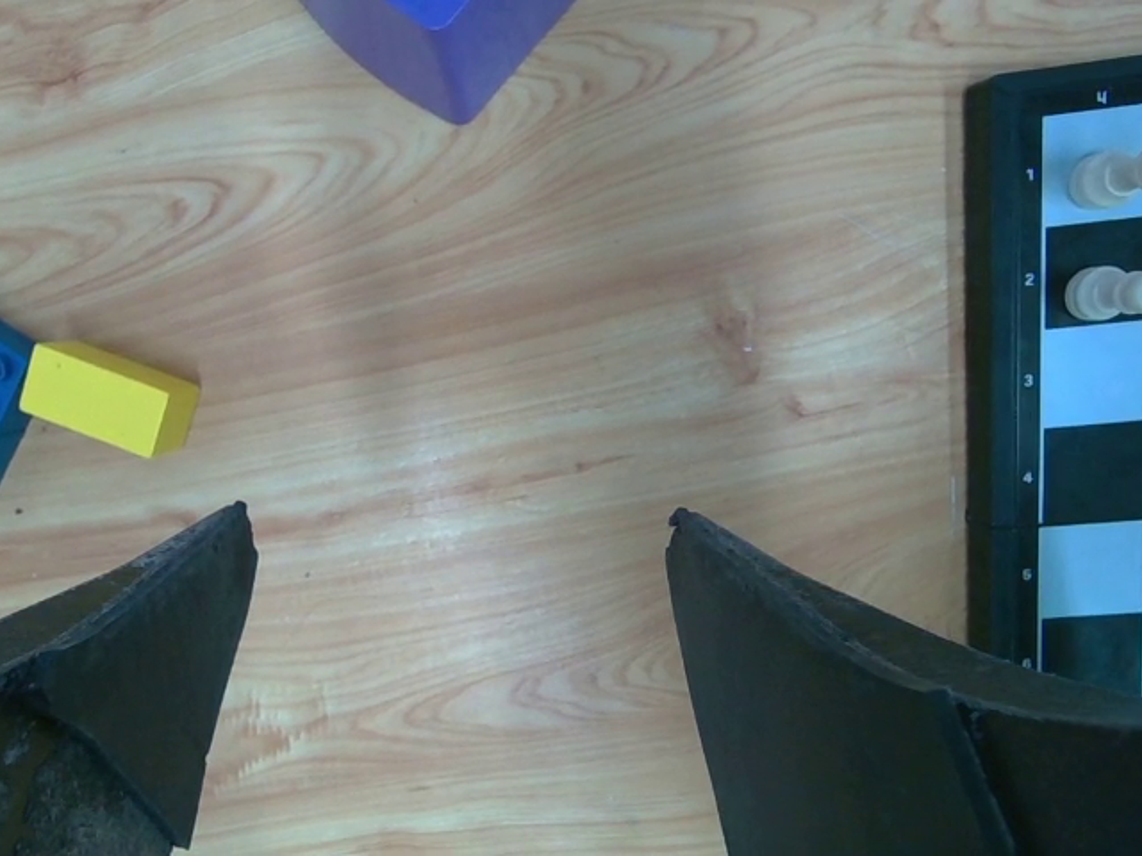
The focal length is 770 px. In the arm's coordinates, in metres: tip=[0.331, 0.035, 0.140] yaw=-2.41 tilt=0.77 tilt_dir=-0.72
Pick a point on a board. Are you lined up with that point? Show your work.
Board: pixel (1085, 391)
Spot straight below the gripper: (501, 439)
Offset right in the image ≈ 0.186 m
Offset up in the image ≈ 0.022 m
Image right, in the arm's axes = (cos(yaw), sin(yaw)) = (cos(-2.41), sin(-2.41)) = (-0.744, -0.668)
Image up, in the arm's axes = (-sin(yaw), cos(yaw)) = (0.668, -0.744)
Move = offset right × image right + offset up × image up = 0.186 × (-0.744, -0.668) + 0.022 × (0.668, -0.744) = (-0.124, -0.141) m
New position = tip + move = (0.331, 0.035) + (-0.124, -0.141) = (0.207, -0.106) m
Distance to move = √((-0.124)² + (-0.141)²) = 0.188 m
Lined up (within 0.02 m)? 0.188 ≥ 0.02, so no
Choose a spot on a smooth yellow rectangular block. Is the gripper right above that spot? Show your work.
Smooth yellow rectangular block: pixel (99, 393)
Spot straight below the gripper: (501, 439)
Offset right in the image ≈ -0.135 m
Offset up in the image ≈ 0.016 m
Image right, in the arm's axes = (cos(yaw), sin(yaw)) = (cos(-2.41), sin(-2.41)) = (-0.744, -0.668)
Image up, in the arm's axes = (-sin(yaw), cos(yaw)) = (0.668, -0.744)
Move = offset right × image right + offset up × image up = -0.135 × (-0.744, -0.668) + 0.016 × (0.668, -0.744) = (0.111, 0.078) m
New position = tip + move = (0.331, 0.035) + (0.111, 0.078) = (0.442, 0.113) m
Distance to move = √(0.111² + 0.078²) = 0.136 m
Lined up (within 0.02 m)? 0.136 ≥ 0.02, so no
